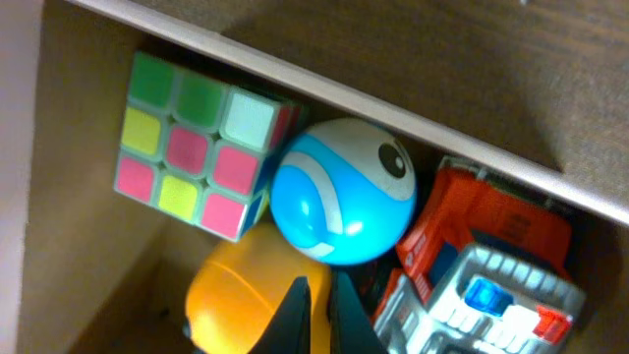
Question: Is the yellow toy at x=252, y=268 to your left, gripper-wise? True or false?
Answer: True.

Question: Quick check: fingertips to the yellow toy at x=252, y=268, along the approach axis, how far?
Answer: Approx. 1.0 inches.

